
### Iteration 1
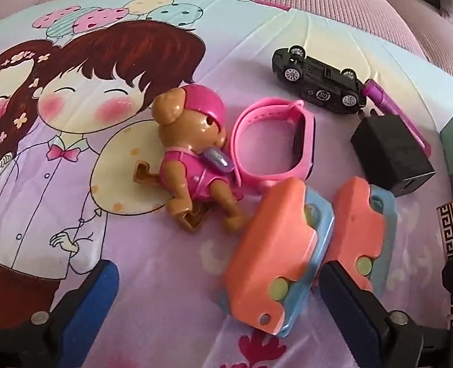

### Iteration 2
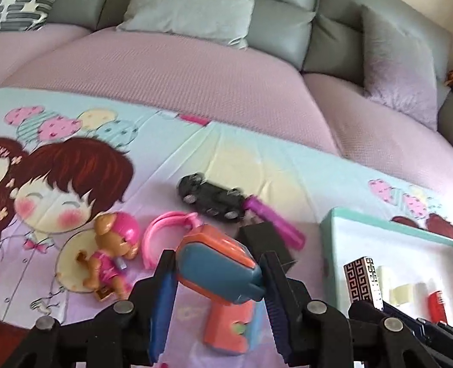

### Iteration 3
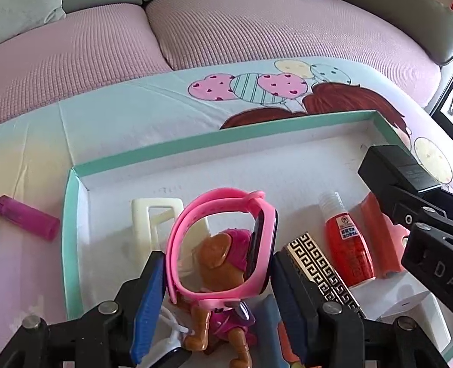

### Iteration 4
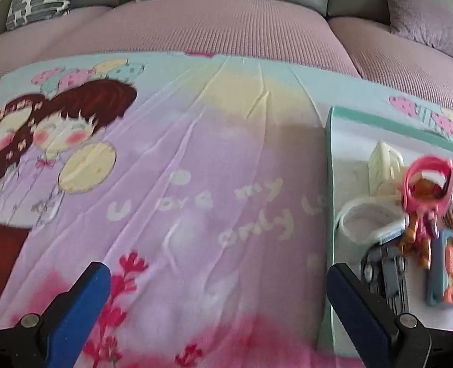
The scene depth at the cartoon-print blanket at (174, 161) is 243 mm.
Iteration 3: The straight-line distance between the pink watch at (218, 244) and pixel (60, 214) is 142 mm.
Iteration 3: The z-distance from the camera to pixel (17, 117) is 266 mm.
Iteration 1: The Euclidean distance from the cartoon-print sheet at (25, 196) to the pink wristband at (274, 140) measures 164 mm.
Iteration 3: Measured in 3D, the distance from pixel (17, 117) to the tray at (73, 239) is 245 mm.
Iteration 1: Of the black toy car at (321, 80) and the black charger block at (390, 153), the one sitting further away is the black toy car.
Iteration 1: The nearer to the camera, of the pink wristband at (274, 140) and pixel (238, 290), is pixel (238, 290).
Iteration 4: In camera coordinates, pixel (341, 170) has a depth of 238 mm.
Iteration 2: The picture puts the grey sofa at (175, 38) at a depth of 663 mm.
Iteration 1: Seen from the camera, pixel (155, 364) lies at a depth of 101 mm.
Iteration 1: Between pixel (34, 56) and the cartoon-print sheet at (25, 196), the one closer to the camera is the cartoon-print sheet at (25, 196).
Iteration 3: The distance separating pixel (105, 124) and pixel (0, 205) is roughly 136 mm.
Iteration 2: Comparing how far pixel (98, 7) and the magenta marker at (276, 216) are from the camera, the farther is pixel (98, 7).
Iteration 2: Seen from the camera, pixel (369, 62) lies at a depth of 750 mm.
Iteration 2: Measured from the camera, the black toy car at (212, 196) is 267 mm away.
